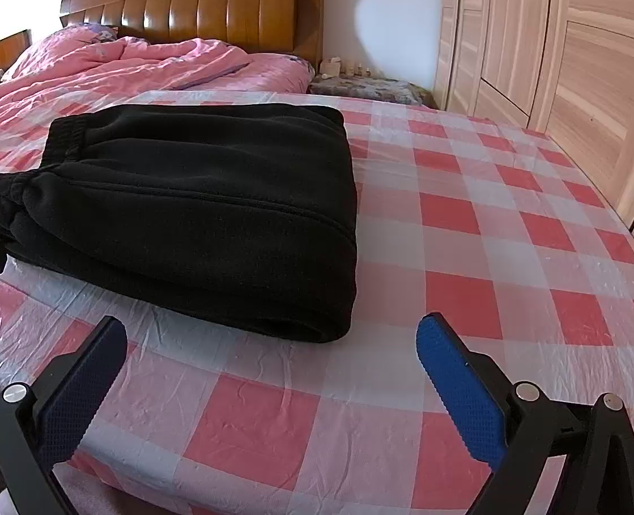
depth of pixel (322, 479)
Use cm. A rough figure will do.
15 centimeters.
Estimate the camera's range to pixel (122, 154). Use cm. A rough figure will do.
25 centimeters.
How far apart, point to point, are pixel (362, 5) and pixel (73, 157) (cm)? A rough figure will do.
173 centimeters.
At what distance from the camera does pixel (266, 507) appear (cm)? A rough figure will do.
13 centimeters.
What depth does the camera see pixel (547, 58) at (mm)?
505 millimeters.
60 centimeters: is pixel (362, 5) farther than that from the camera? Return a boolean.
True
